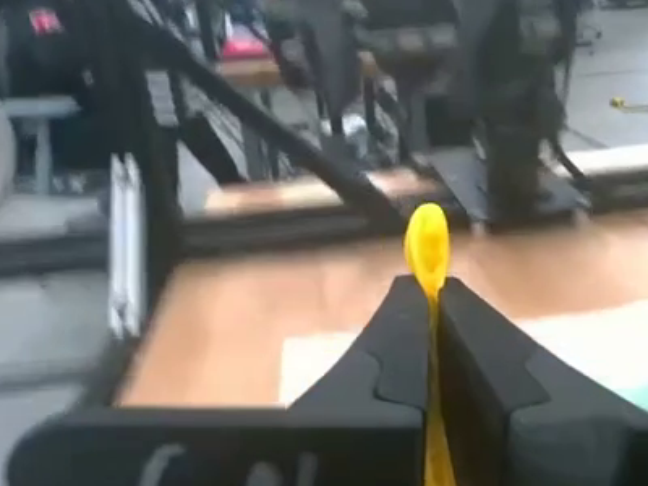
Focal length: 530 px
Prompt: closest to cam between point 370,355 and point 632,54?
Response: Point 370,355.

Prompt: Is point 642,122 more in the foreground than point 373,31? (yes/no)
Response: No.

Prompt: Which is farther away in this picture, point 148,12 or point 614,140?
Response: Point 614,140.

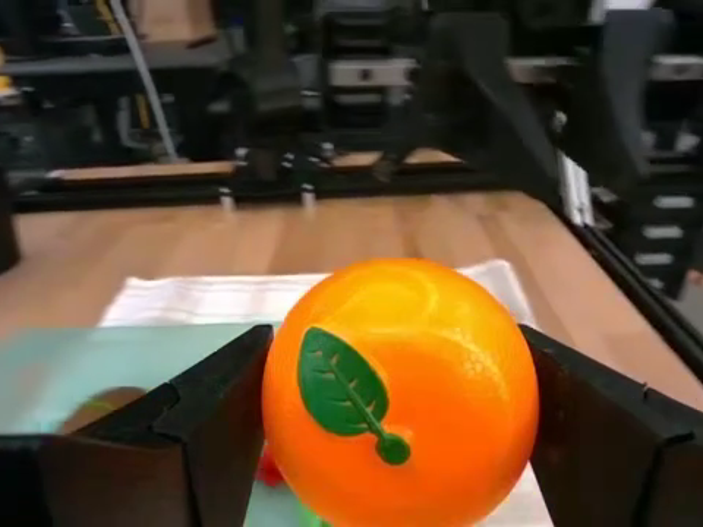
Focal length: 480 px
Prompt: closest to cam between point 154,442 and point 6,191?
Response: Point 154,442.

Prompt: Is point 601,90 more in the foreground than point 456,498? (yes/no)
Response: No.

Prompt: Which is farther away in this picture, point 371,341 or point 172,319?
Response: Point 172,319.

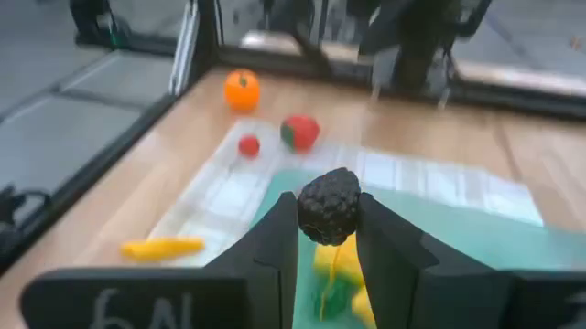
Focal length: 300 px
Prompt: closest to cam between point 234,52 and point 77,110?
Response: Point 234,52.

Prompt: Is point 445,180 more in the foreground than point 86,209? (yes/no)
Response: No.

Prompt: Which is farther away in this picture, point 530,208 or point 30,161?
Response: Point 30,161.

